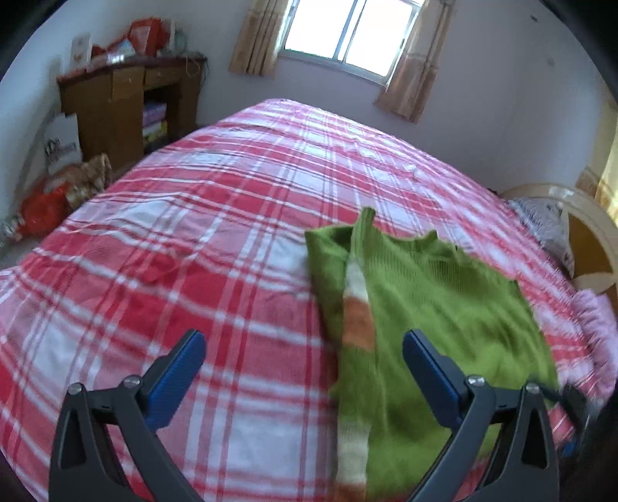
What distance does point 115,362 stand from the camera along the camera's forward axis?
10.7 cm

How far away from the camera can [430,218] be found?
0.404m

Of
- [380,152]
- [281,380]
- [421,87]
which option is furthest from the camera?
[421,87]

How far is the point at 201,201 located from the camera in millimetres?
236

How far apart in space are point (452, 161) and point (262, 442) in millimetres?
2461

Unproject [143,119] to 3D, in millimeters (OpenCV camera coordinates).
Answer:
(-1054, -960, 1084)

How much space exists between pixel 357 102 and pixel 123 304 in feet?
6.906

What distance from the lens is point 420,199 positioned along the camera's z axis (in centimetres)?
46.0

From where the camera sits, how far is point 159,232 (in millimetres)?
189

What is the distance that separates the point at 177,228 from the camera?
19.9 cm

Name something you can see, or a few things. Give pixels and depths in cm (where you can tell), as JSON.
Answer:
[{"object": "headboard", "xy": [587, 239]}, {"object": "small green knit sweater", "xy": [436, 309], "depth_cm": 22.6}, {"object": "wooden desk", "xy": [128, 104]}, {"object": "window", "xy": [351, 30]}]

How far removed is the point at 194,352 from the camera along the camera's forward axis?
0.311 feet

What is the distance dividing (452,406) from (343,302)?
117 mm

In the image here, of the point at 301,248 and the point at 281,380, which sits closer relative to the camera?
the point at 281,380

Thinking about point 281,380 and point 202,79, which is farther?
point 202,79

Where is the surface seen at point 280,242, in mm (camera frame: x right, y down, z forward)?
(-21, -21, 231)

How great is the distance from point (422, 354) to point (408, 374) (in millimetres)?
90

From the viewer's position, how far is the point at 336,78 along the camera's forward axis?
148.6 cm
